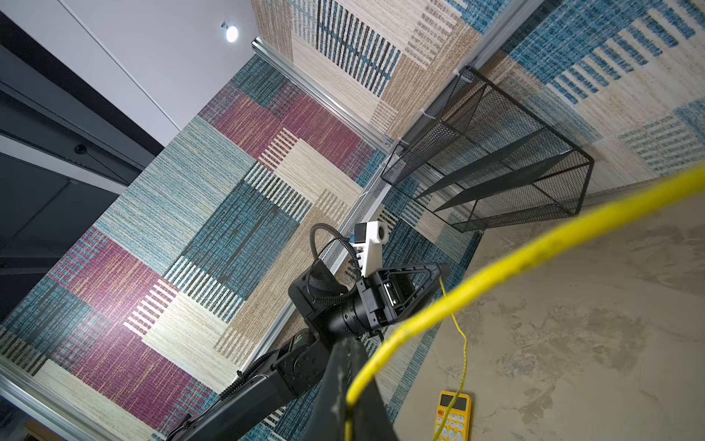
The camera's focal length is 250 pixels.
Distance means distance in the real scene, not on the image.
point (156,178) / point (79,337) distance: 409 mm
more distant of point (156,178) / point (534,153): point (156,178)
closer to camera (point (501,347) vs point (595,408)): point (595,408)
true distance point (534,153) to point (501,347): 397 mm
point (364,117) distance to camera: 807 mm
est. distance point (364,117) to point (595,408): 775 mm
